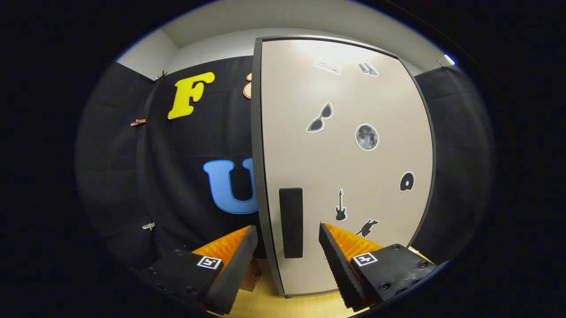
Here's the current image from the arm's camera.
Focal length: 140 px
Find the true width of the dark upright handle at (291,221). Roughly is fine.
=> Approximately 33mm.
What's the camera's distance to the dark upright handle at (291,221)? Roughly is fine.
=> About 209mm.
